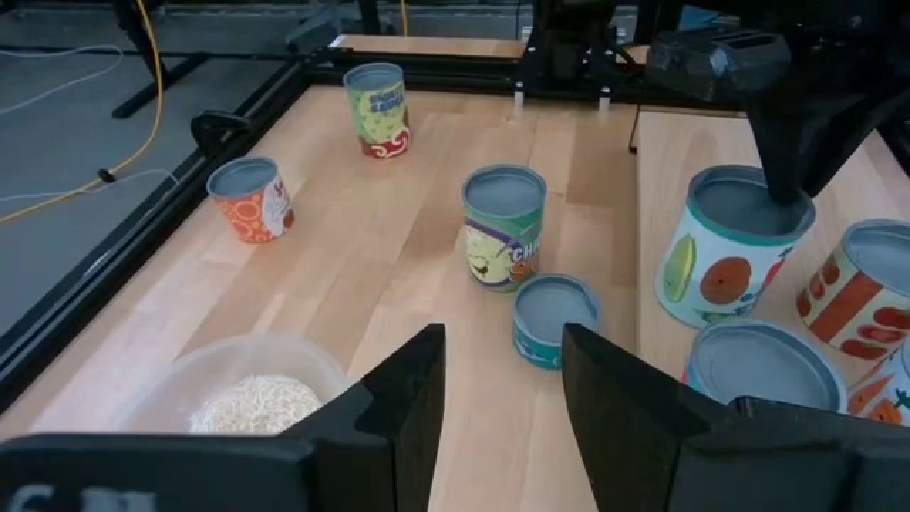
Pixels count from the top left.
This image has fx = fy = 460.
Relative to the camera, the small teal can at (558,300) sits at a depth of 13.6 in.
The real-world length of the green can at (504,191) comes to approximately 4.1 in.
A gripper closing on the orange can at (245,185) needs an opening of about 2.3 in.
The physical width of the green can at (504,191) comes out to 2.3 in.
